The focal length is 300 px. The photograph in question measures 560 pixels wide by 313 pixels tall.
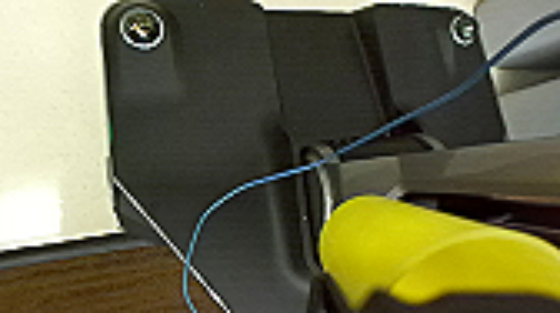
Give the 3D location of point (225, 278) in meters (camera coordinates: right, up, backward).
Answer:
(-0.065, -0.145, -0.358)

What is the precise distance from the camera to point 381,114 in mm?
502

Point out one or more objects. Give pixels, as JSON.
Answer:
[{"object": "yellow bowl", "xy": [438, 258]}]

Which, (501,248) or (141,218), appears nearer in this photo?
(501,248)

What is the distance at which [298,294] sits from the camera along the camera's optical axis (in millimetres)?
372

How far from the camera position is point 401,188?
0.255 m

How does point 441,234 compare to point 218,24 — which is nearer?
point 441,234

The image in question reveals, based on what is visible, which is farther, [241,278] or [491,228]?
[241,278]

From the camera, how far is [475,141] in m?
0.519

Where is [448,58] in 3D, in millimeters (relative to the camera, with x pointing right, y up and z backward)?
(299, 175, -536)

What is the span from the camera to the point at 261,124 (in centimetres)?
41.0

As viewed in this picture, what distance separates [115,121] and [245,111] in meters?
0.162

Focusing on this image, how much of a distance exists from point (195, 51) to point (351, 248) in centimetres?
35.7

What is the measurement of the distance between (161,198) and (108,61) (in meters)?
0.187

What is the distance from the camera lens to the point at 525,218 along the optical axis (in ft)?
0.692

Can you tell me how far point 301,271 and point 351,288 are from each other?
9.52 inches

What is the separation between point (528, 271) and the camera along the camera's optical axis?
0.414ft

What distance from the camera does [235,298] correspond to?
35.7cm
